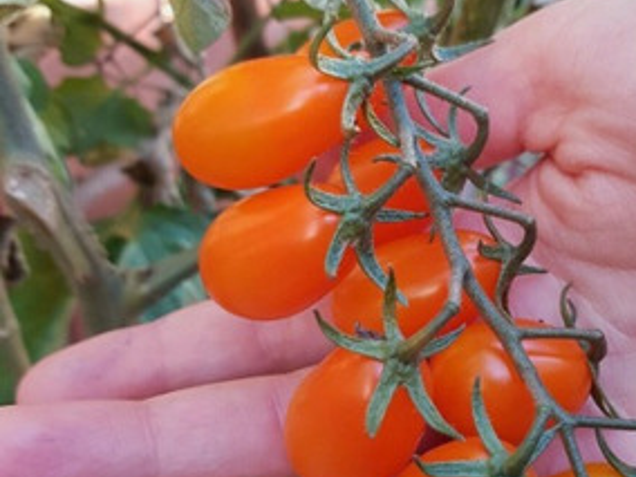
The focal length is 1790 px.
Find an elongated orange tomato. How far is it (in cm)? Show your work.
Position in the image: (258, 122)
Edge pixels: (178, 153), (345, 90)
Size in pixels = sqrt((345 - 178)**2 + (153 - 90)**2) = 178 px
True size ~ 3.4 cm
Depth = focal length * true size / size in pixels = 1790 * 3.4 / 178 = 34.2 cm
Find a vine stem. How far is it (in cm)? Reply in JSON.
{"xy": [406, 124], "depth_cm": 31.0}
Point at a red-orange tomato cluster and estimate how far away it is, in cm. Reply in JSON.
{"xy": [343, 386], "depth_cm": 33.3}
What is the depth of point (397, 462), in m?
0.343
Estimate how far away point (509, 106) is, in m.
0.403
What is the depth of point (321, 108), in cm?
33.7
